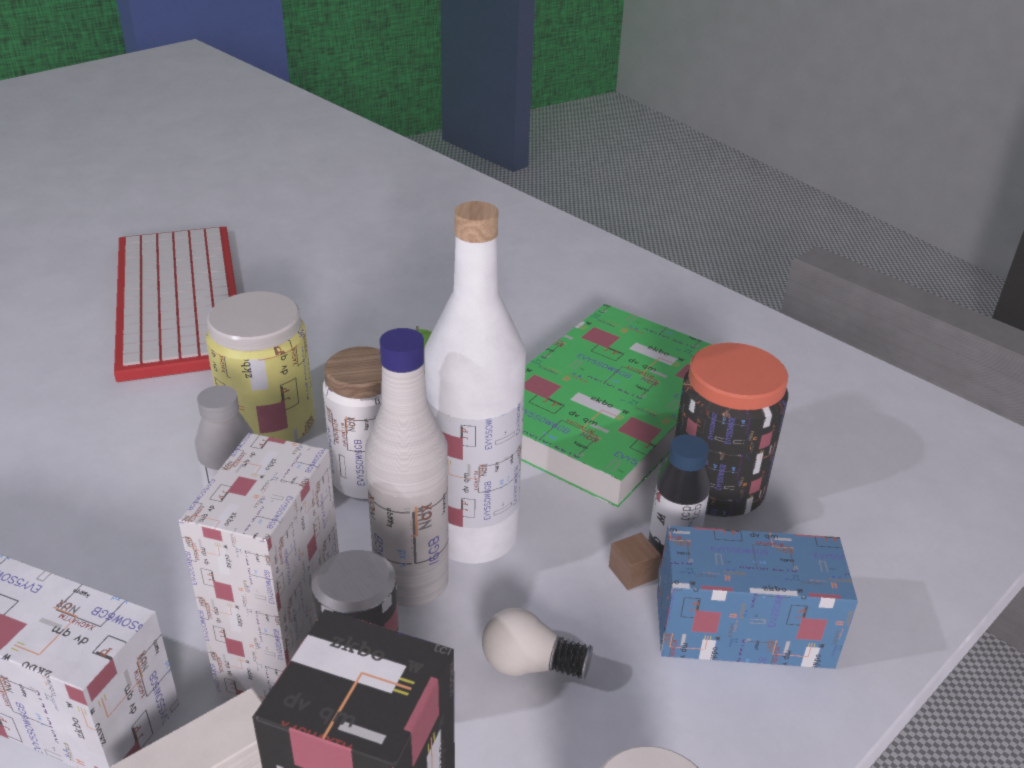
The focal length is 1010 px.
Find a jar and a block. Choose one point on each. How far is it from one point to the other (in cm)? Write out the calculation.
Jar: at (735, 421), depth ≈ 81.8 cm
Block: at (634, 561), depth ≈ 80.0 cm
Offset across the image ≈ 13.9 cm
Depth offset = 81.8 - 80.0 = 1.8 cm
Straight-line distance = sqrt(offset across the image^2 + depth offset^2) = sqrt(13.9^2 + 1.8^2) = 14.0 cm
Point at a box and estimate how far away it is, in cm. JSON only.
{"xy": [259, 557], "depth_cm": 61.9}
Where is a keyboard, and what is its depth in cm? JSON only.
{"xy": [168, 300], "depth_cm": 112.1}
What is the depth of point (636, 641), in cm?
77.1
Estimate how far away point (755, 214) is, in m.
3.482
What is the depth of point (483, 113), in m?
3.697
